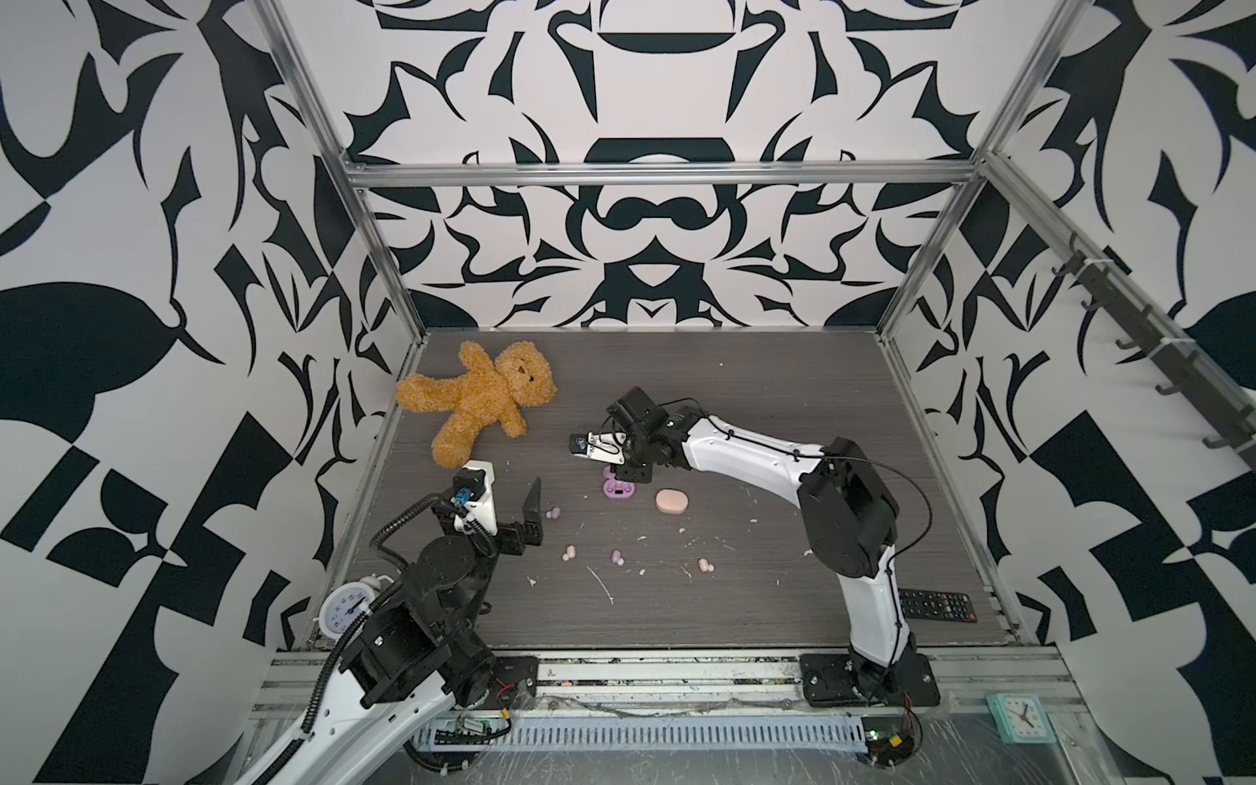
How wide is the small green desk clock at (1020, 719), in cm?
7.8
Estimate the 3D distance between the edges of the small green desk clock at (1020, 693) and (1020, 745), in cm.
6.6
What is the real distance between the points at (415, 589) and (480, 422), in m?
0.545
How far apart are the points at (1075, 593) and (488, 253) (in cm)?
122.9
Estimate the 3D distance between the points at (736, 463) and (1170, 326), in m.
0.564
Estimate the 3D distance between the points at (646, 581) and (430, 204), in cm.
84.7
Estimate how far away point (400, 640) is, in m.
0.516
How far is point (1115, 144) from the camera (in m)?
0.708
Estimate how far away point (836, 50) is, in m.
0.807
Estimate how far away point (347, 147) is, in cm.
92.5
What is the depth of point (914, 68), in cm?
83.2
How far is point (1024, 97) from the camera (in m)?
0.838
